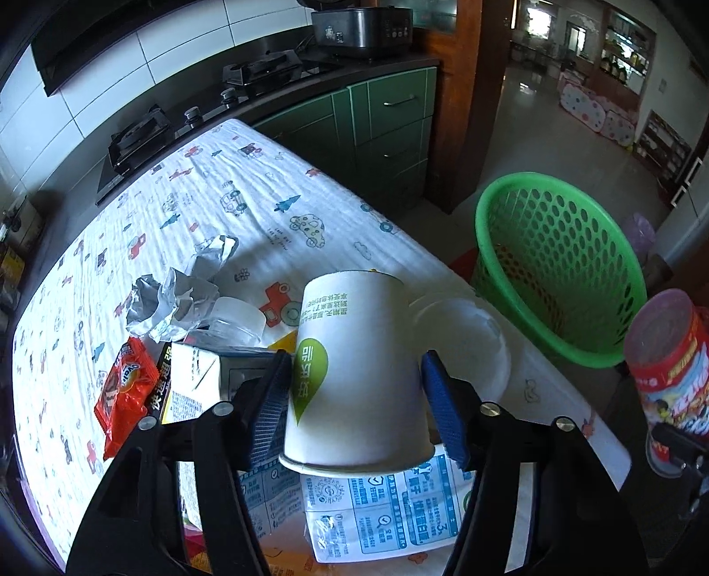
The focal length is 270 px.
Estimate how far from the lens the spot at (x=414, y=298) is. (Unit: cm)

~21.0 cm

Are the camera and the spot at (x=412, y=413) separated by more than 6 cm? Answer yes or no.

Yes

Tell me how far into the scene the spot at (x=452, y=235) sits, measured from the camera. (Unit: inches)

~47.4 in

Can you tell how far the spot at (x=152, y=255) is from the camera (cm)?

~26.0 cm

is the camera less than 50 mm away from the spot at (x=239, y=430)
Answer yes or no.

No

